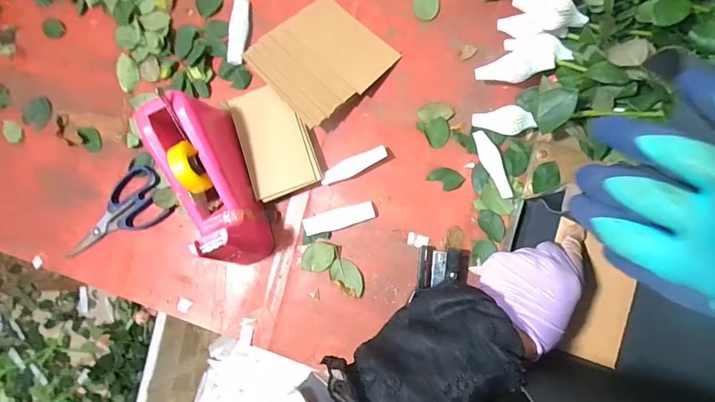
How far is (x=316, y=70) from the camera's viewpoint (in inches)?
19.07

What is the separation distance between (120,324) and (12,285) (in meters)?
0.450

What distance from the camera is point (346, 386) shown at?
278 mm

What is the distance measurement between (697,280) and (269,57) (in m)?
0.463

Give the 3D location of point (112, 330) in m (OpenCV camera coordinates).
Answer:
(-0.850, 0.449, 1.345)

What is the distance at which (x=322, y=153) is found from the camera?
1.640 ft

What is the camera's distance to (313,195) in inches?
19.59

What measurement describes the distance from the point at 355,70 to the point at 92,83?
0.390 meters

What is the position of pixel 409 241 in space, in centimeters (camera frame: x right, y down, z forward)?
(6.2, 4.9, 46.6)

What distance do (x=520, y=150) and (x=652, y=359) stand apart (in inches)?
9.75

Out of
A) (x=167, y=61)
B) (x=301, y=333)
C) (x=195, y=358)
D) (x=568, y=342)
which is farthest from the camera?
(x=195, y=358)

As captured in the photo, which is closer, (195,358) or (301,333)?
(301,333)

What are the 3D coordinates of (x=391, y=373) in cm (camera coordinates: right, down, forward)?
(2.4, 12.3, 27.6)

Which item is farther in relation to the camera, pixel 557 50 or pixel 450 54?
pixel 450 54

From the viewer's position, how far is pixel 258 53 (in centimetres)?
49.2

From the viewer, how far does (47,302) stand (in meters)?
1.397

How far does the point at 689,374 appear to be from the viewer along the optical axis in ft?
1.201

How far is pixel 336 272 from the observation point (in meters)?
0.479

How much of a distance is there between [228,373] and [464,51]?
3.682 ft

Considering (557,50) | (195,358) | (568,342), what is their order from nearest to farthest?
(568,342) < (557,50) < (195,358)

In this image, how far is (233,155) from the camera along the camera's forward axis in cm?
47.5

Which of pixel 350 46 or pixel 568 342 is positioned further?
pixel 350 46

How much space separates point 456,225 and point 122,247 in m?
0.443
